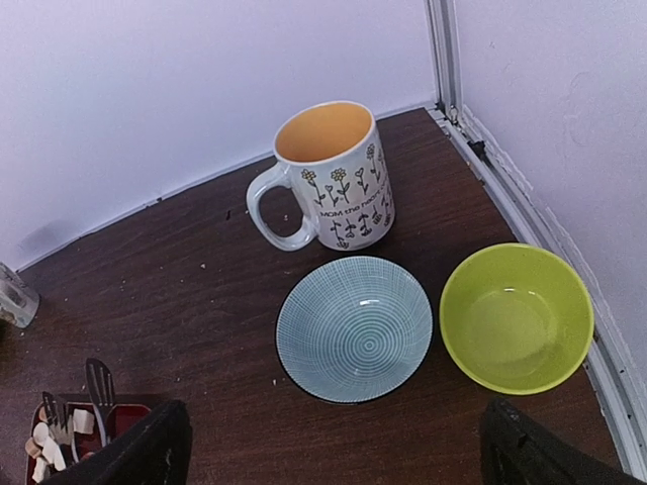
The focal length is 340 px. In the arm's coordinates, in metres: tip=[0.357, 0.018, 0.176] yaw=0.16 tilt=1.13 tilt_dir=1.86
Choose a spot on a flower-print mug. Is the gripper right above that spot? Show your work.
Flower-print mug: at (351, 209)
Where the gripper would land: (395, 454)
Error right in the image ~ -0.009 m
Error up in the image ~ 0.183 m
Image right, in the arm's axes = (cos(yaw), sin(yaw)) = (cos(0.16), sin(0.16)) = (0.987, 0.159)
Image up, in the arm's axes = (-sin(yaw), cos(yaw)) = (-0.159, 0.987)
Move = error right * image right + error up * image up = -0.009 * (0.987, 0.159) + 0.183 * (-0.159, 0.987) = (-0.038, 0.179) m
Goal = tip + move = (0.357, 0.018) + (-0.038, 0.179) = (0.319, 0.197) m
Length of the move = sqrt((-0.038)**2 + 0.179**2) = 0.183 m
Lined up (within 0.02 m)? 0.183 >= 0.02, so no
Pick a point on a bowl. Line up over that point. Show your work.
Bowl: at (354, 327)
Where the gripper would land: (395, 454)
Error right in the image ~ -0.021 m
Error up in the image ~ 0.099 m
Image right, in the arm's axes = (cos(yaw), sin(yaw)) = (cos(0.16), sin(0.16)) = (0.987, 0.159)
Image up, in the arm's axes = (-sin(yaw), cos(yaw)) = (-0.159, 0.987)
Move = error right * image right + error up * image up = -0.021 * (0.987, 0.159) + 0.099 * (-0.159, 0.987) = (-0.036, 0.094) m
Goal = tip + move = (0.357, 0.018) + (-0.036, 0.094) = (0.321, 0.112) m
Length of the move = sqrt((-0.036)**2 + 0.094**2) = 0.101 m
Already lined up (within 0.02 m)? 0.101 >= 0.02, so no
